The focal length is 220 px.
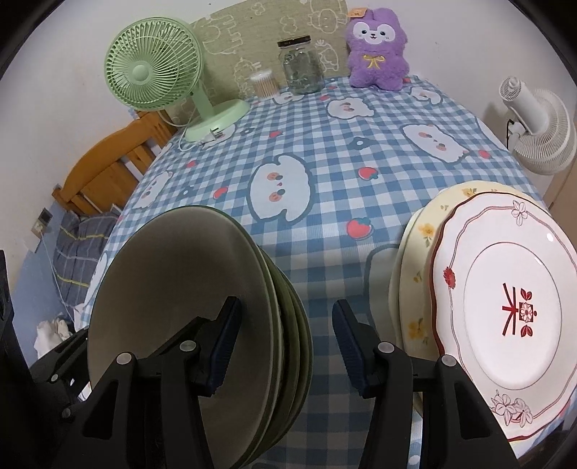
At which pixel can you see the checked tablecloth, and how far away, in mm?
[325,170], 246 mm

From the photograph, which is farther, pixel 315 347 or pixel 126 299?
pixel 315 347

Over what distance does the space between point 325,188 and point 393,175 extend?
78 mm

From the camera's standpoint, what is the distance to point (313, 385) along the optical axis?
13.4cm

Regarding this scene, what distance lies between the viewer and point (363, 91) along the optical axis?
34.9 cm

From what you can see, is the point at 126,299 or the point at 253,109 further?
the point at 253,109

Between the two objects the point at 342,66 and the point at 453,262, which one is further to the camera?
the point at 342,66

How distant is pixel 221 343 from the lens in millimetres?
80

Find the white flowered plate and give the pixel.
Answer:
(505, 307)

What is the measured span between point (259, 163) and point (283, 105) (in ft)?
0.697

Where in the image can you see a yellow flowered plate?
(422,231)

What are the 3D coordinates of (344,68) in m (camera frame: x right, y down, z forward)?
(0.144, -0.449, 0.407)

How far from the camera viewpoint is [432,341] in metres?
0.089

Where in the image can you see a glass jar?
[301, 69]

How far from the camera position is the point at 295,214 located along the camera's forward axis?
0.220 metres

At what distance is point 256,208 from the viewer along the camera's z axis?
0.241 meters

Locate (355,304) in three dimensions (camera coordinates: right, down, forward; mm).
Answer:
(51, 42, 157)

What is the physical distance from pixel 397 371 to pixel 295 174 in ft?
0.771

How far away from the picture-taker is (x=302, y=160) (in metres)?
0.268

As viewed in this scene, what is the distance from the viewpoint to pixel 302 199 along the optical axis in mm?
230

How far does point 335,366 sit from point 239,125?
0.440m
